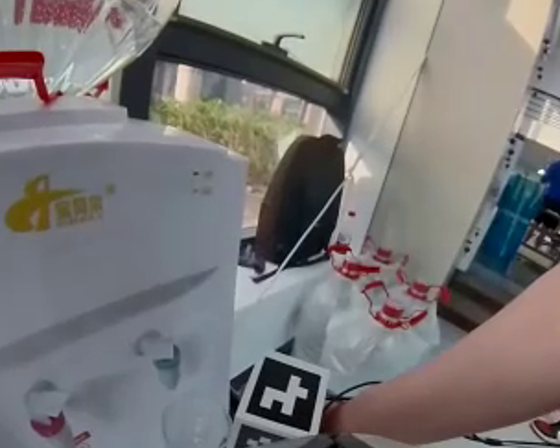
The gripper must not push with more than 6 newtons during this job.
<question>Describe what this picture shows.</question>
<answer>A white water dispenser with a yellow logo stands near a window, with a dark backpack on the sill, large clear bottles with red handles beside it, and a person's arm reaching in from the right.</answer>
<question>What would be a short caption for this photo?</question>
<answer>Water dispenser by a window</answer>
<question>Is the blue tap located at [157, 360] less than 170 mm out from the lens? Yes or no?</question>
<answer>No.</answer>
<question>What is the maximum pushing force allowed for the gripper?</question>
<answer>The gripper may push with at most 6 newtons.</answer>
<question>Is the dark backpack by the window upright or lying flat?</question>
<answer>It is upright, leaning near the window.</answer>
